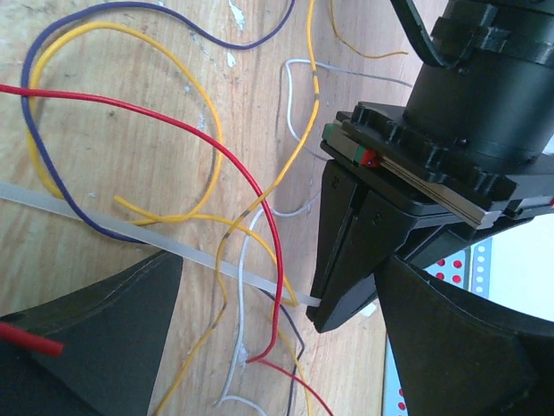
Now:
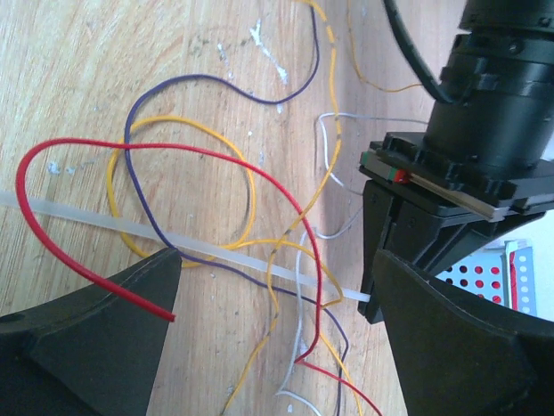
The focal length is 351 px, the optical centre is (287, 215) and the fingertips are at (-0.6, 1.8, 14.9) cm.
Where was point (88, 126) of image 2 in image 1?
out of view
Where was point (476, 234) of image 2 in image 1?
[452, 236]
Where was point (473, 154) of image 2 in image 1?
[462, 137]
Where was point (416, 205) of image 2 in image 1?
[384, 197]
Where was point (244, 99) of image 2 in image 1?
[181, 40]
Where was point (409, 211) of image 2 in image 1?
[375, 204]
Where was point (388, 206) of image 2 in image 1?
[351, 194]
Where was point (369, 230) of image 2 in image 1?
[325, 221]
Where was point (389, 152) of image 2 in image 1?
[359, 126]
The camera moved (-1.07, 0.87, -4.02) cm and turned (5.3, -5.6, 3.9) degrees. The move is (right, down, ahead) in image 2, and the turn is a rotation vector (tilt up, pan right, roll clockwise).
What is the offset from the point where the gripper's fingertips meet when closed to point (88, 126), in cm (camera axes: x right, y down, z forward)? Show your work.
Match in image 1: out of view, so can't triangulate
Depth ≈ 13.8 cm
Right of the camera = (x - centre x) · depth / focal length = (88 - 287) · 13.8 / 351 = -7.8 cm
Down from the camera = (y - centre y) · depth / focal length = (126 - 215) · 13.8 / 351 = -3.5 cm
Offset = (right, down, depth) - fingertips = (-7.8, -3.5, 13.8) - (-0.6, 1.8, 14.9) = (-7.2, -5.3, -1.1) cm
Would the fingertips close on that exact spot? no
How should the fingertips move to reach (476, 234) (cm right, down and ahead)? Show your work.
Match in image 1: (452, 236)
Lens distortion: small
Corrected for the turn = (452, 236) rotated by (-5.3, 5.6, -3.9) degrees = (500, 258)
Disparity in x = 500 - 476 = 24 px
Pixels from centre = 500 - 287 = 213 px
Depth = (focal length · move right - pixels from centre · move ahead) / disparity = (351 · (-1.07) - 213 · (-4.02)) / 24 = (-375.57 - (-856.26)) / 24 = 480.69 / 24 = 20.0 cm
Right of the camera = (x - centre x) · depth / focal length = (476 - 287) · 20.0 / 351 = 10.8 cm
Down from the camera = (y - centre y) · depth / focal length = (234 - 215) · 20.0 / 351 = 1.1 cm
Offset = (right, down, depth) - fingertips = (10.8, 1.1, 20.0) - (-0.6, 1.8, 14.9) = (11.4, -0.7, 5.1) cm
Would the fingertips close on that exact spot? no
